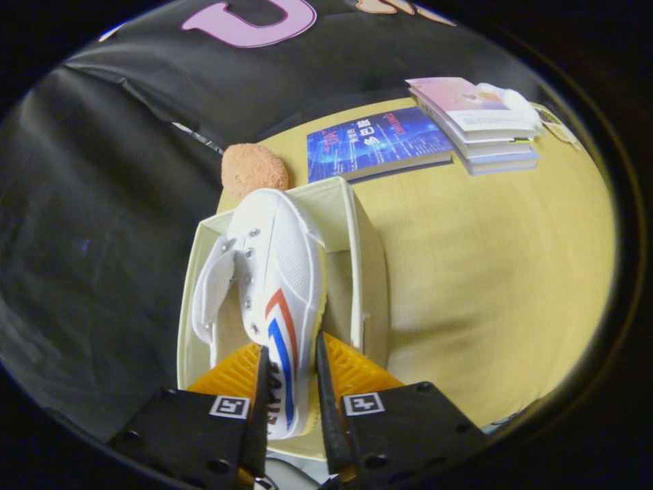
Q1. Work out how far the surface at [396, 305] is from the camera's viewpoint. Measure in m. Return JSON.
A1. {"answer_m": 0.273}

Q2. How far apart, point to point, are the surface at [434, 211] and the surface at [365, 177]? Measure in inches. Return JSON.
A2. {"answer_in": 5.5}

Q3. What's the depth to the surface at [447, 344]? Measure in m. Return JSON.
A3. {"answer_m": 0.221}

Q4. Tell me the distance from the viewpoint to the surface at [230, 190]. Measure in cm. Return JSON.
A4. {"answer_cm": 41.5}

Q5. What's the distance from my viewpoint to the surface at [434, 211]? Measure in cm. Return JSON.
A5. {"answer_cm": 30.6}

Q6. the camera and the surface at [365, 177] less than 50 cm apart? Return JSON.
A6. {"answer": true}

